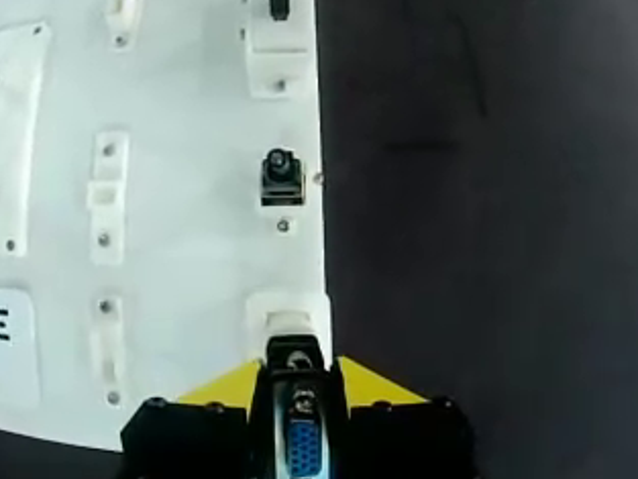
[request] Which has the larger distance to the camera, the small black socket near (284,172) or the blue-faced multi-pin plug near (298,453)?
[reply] The small black socket.
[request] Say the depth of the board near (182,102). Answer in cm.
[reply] 17.9 centimetres.
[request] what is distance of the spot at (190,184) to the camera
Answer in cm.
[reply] 17.8 centimetres.
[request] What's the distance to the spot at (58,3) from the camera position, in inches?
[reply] 6.9 inches.
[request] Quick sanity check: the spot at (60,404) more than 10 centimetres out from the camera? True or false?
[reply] True.
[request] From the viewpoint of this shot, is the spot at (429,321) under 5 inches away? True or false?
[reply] False.
